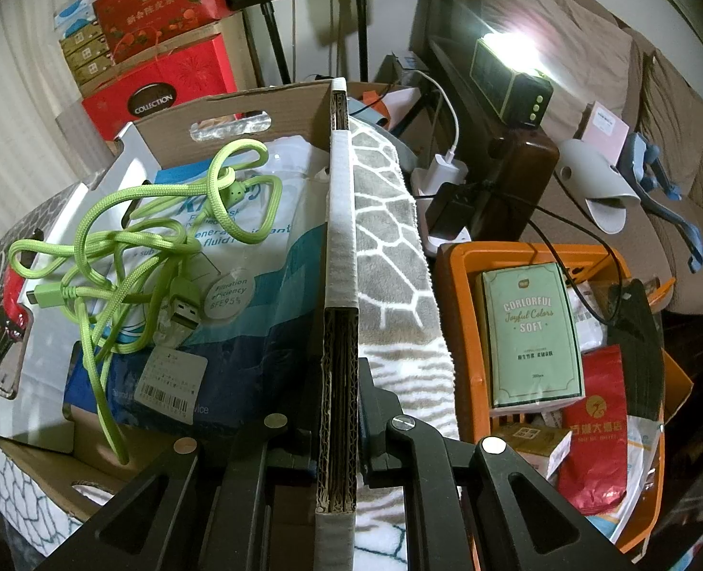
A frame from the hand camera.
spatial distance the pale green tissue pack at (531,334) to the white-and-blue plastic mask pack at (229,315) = 214 millimeters
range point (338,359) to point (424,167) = 471 millimeters
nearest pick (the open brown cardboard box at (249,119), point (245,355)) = Point (245,355)
